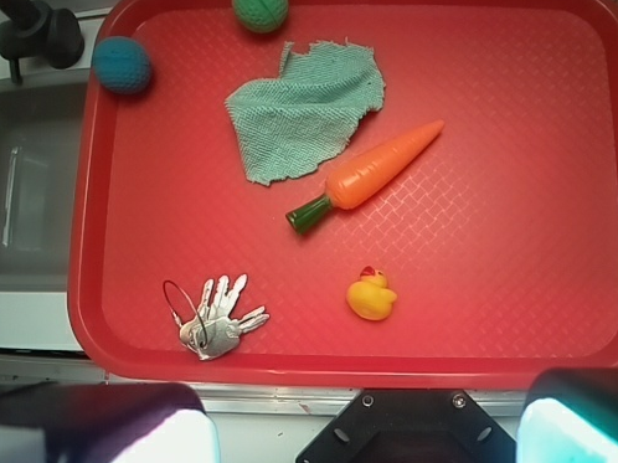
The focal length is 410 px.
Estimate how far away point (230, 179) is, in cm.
30.2
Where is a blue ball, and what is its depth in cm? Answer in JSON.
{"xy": [120, 65], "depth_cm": 28.5}
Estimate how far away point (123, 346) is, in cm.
29.2
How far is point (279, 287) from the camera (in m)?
0.293
